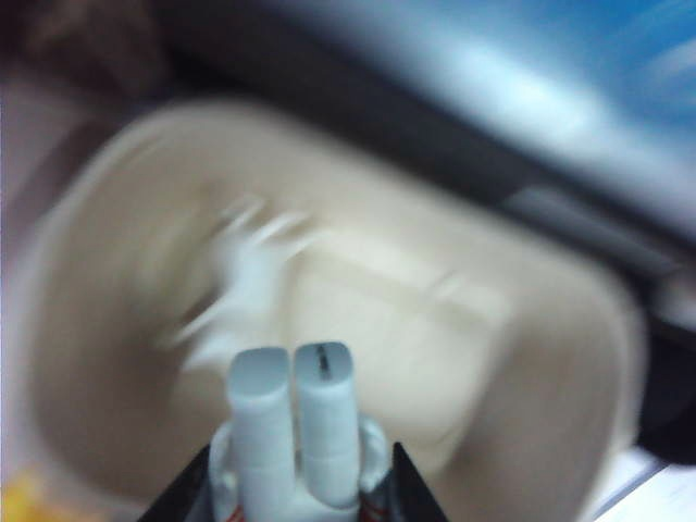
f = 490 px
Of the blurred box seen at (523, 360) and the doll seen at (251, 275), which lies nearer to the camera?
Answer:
The doll is nearer the lens.
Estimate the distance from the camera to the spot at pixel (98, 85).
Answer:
Its depth is about 0.167 metres.
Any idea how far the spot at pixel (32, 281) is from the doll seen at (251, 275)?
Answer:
roughly 0.064 metres
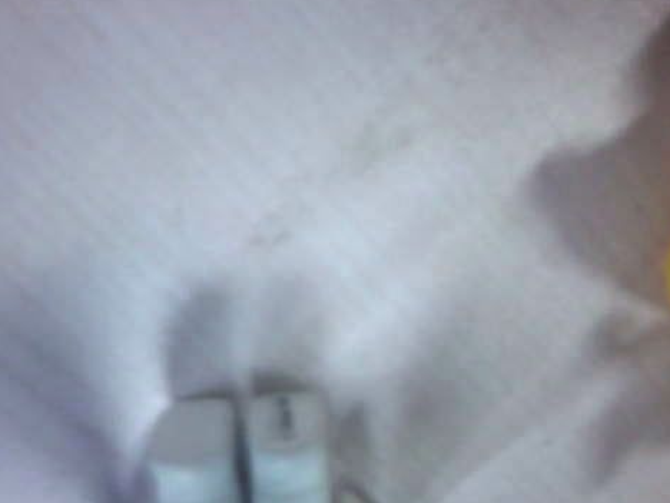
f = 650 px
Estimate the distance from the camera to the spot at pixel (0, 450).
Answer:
Its depth is about 0.088 metres.
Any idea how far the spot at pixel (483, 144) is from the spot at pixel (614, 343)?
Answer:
roughly 0.037 metres
